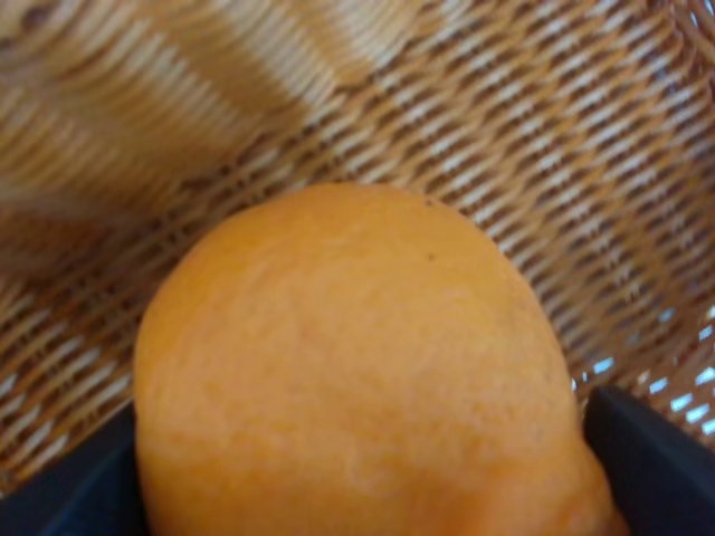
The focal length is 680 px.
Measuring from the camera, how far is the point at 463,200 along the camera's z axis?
7.33 inches

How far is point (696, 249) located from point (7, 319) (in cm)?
19.0

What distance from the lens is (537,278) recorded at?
19.2 cm

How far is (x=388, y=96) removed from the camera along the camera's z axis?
17.9 cm

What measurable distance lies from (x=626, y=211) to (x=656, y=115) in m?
0.027

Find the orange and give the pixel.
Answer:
(348, 357)

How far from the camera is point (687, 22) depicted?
186mm

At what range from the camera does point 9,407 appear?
18.1cm

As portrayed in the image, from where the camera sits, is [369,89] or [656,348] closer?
[369,89]

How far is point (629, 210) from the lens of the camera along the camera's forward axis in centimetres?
19.2

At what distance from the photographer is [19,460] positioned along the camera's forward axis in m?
0.183

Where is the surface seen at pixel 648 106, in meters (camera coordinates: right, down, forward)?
(0.079, -0.046, 0.188)

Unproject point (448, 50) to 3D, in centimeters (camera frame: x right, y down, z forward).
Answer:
(2.2, -5.8, 17.9)

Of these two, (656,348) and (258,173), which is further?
(656,348)

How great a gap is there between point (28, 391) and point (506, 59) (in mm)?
154

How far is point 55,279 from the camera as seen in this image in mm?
177

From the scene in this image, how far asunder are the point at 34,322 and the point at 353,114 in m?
0.100
